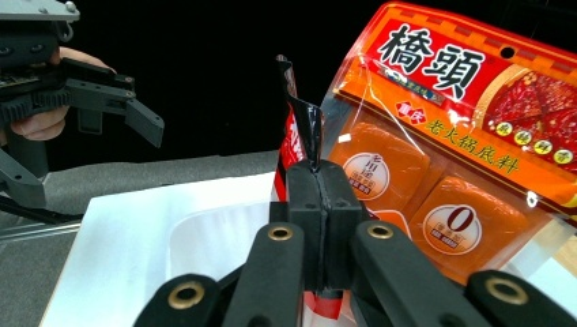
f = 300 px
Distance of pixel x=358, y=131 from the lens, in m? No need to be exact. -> 0.22 metres.
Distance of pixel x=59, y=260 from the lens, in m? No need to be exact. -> 1.10 metres.
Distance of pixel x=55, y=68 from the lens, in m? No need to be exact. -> 0.22 metres.
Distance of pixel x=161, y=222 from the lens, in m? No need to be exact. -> 0.35 metres.
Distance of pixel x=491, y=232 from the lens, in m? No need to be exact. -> 0.19 metres.
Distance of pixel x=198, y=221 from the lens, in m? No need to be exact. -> 0.25 metres.
